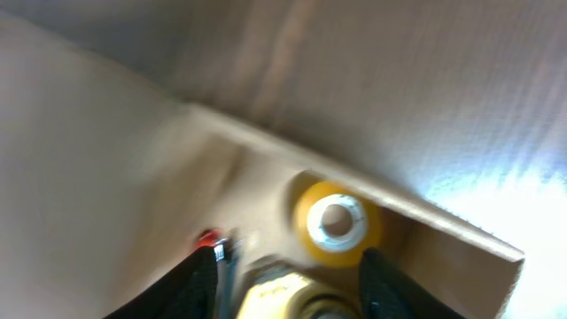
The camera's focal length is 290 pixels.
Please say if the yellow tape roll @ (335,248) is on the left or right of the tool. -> right
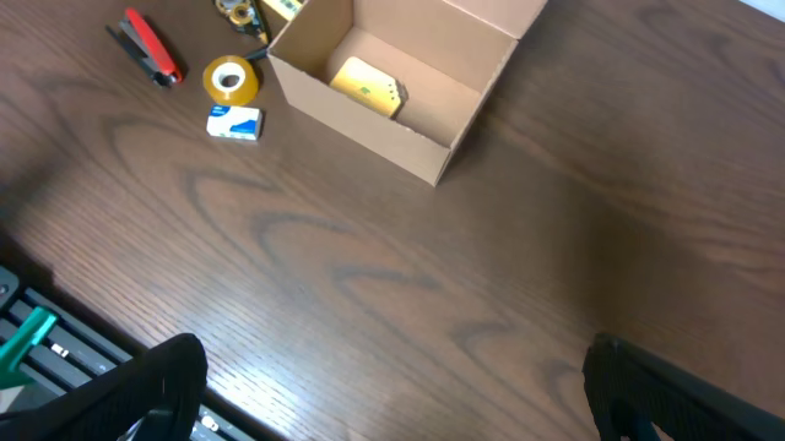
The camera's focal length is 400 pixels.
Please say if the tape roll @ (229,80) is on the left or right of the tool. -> left
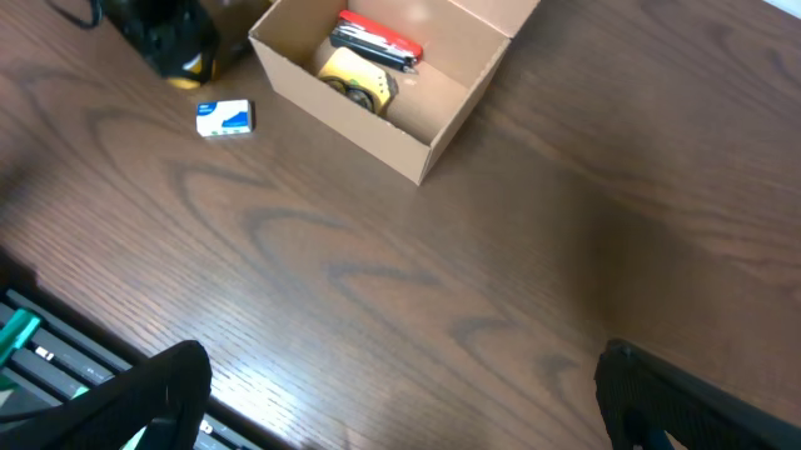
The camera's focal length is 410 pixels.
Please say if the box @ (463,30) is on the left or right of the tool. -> right
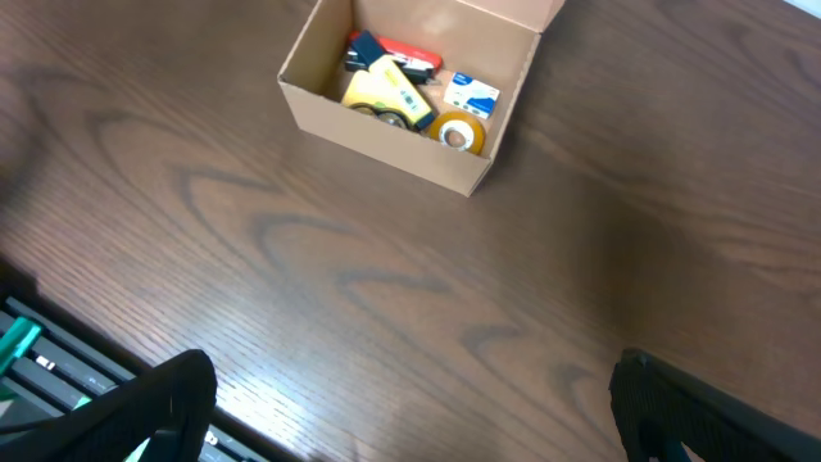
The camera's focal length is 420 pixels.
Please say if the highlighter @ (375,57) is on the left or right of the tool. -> left
